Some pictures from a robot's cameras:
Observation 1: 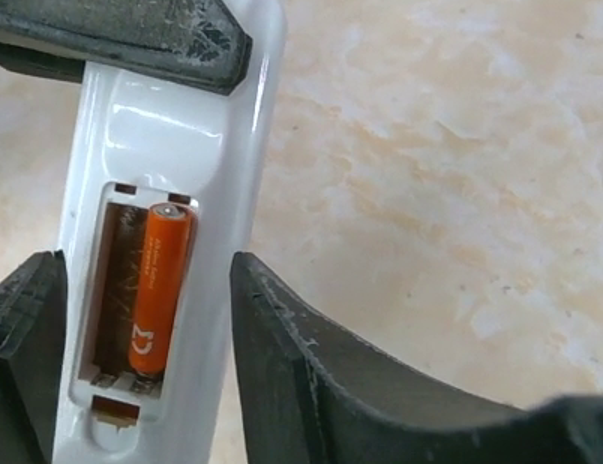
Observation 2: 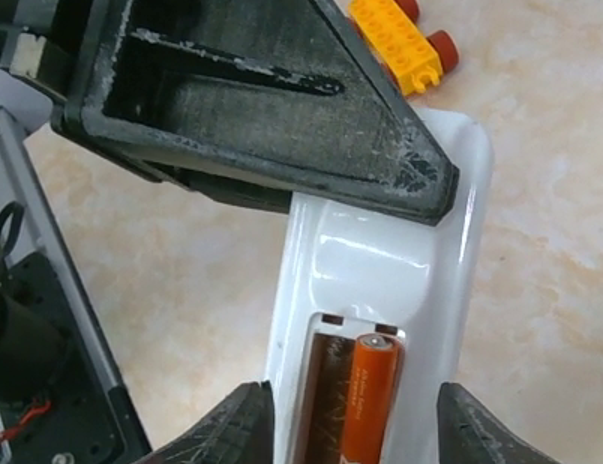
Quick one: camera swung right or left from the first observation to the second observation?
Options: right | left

left

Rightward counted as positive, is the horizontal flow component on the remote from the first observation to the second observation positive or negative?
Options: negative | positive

positive

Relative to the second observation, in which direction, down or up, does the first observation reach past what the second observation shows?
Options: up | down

down

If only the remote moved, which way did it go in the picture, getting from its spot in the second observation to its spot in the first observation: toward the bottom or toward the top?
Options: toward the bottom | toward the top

toward the top

